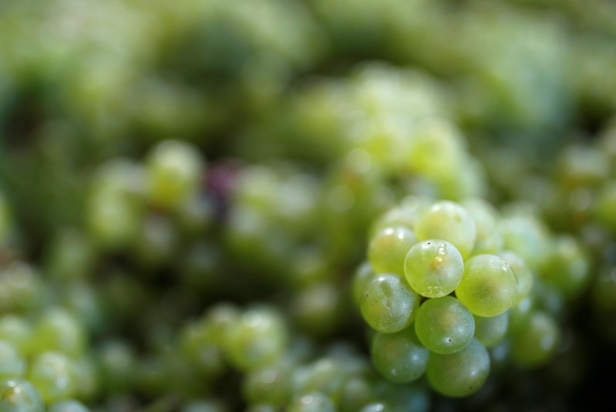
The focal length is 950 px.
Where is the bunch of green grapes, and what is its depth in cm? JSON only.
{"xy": [464, 291], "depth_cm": 19.3}
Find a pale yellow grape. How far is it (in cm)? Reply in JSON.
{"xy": [487, 285], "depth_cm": 19.0}
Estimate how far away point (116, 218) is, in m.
0.248
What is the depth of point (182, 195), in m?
0.250
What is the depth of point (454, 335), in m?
0.188
